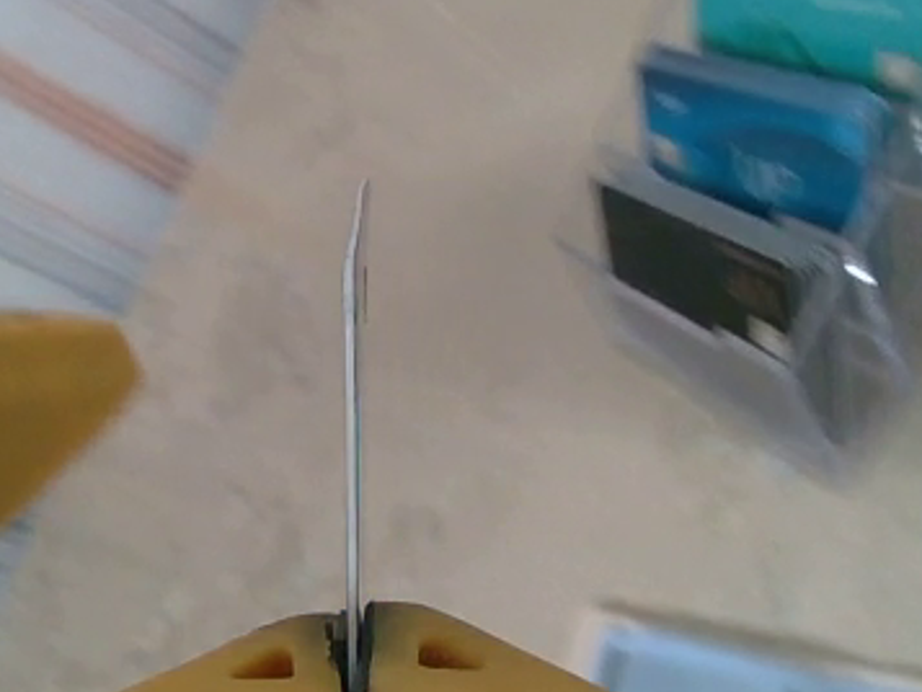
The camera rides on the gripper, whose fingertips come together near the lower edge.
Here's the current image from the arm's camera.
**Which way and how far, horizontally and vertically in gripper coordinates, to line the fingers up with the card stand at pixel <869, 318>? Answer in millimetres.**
right by 123, down by 45

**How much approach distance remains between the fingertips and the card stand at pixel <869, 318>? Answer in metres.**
0.151

